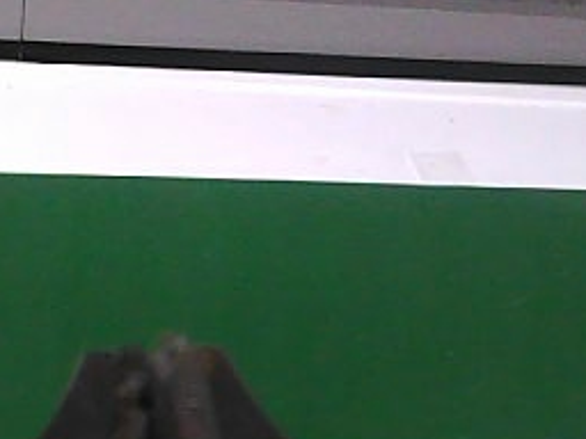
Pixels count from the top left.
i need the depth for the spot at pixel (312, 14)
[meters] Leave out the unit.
0.643
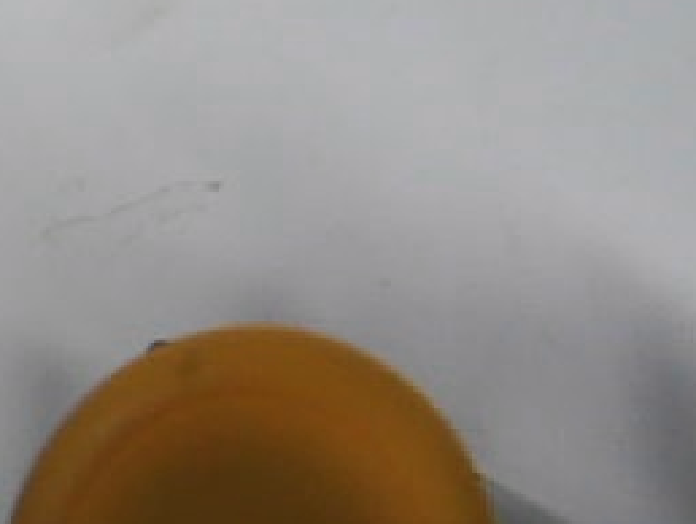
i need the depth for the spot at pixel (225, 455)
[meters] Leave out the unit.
0.104
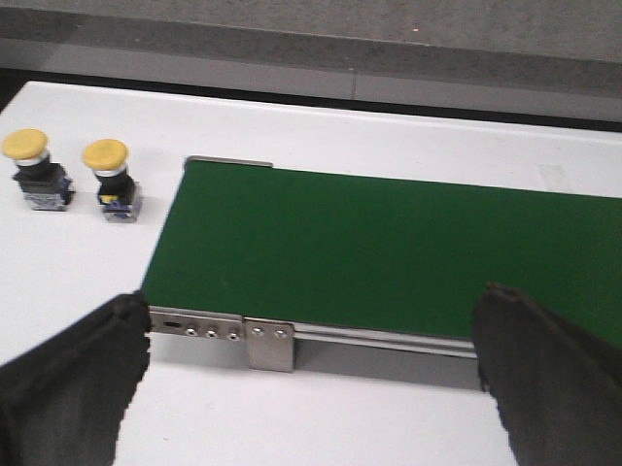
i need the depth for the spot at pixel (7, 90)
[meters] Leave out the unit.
0.619
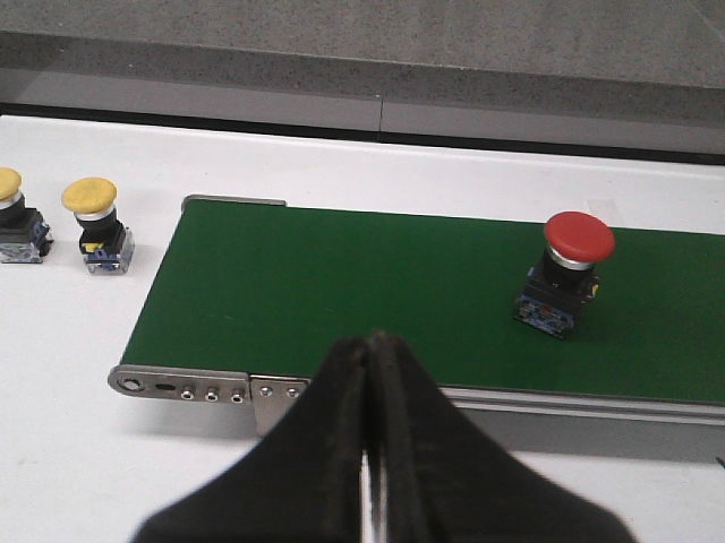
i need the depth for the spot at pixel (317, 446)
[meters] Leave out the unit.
0.076
